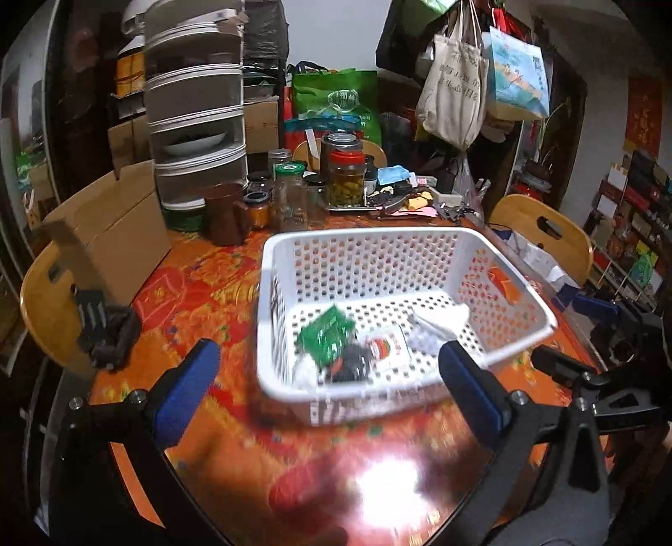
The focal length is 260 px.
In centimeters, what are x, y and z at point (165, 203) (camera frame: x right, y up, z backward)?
(-39.6, 14.9, -52.2)

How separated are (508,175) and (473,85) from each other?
161.9 centimetres

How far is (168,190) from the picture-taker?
0.496 metres

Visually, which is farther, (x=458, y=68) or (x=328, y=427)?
(x=458, y=68)

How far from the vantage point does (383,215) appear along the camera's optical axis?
2.021 ft

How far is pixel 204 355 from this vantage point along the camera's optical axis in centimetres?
9.6

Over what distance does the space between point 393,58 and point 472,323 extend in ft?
2.916

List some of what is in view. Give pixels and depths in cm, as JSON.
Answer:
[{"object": "open cardboard box", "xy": [114, 235], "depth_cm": 30.8}, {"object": "round desk", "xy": [198, 290], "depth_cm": 40.3}, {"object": "green shopping bag", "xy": [336, 103], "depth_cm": 91.5}, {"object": "brown mug", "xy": [225, 214], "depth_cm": 47.1}, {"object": "white basket", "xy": [500, 353], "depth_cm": 17.6}, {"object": "tall grey drawer tower", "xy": [195, 109], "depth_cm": 40.3}]

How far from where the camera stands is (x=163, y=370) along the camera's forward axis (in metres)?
0.276

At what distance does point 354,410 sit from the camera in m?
0.199

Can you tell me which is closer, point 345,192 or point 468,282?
point 468,282

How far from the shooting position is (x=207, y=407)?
24.7cm

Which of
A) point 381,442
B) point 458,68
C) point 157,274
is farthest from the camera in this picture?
point 458,68

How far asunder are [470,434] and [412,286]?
24.1cm

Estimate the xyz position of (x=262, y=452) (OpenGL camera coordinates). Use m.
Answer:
(-0.070, -0.197, -0.213)

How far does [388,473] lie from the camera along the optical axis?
19.7cm

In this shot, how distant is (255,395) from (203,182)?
0.454 m

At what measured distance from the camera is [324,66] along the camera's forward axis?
3.410 feet
